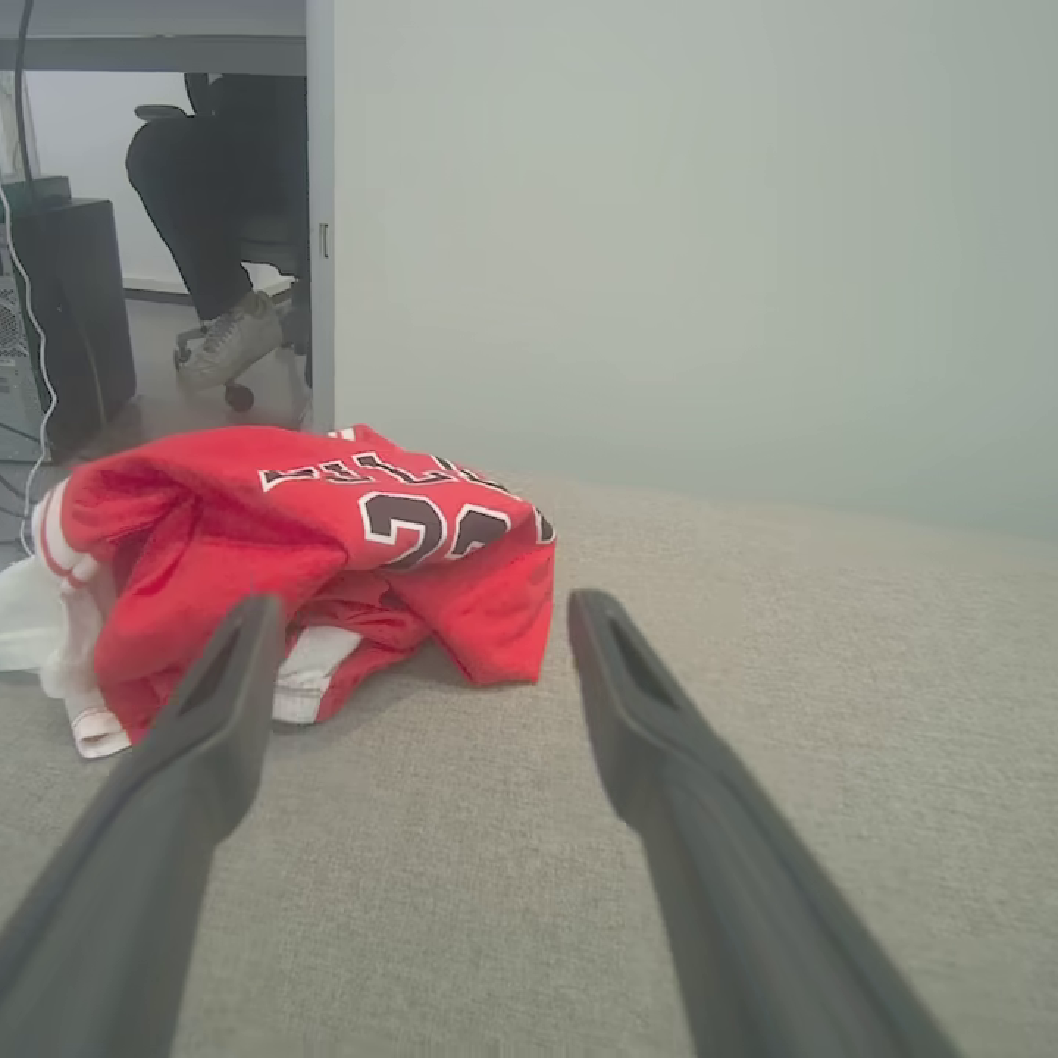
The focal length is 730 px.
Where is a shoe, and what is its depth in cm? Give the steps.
Location: (244, 332)
Opposite edges: (179, 381), (275, 310)
Size in pixels = sqrt((275 - 179)^2 + (381 - 310)^2) = 119 px
Actual size ≈ 30.1 cm
Distance = focal length * actual size / size in pixels = 730 * 30.1 / 119 = 184.6 cm
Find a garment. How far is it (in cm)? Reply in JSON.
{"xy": [401, 553], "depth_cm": 26.8}
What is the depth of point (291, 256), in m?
1.64
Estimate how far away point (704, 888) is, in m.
0.06
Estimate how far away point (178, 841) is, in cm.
7.0
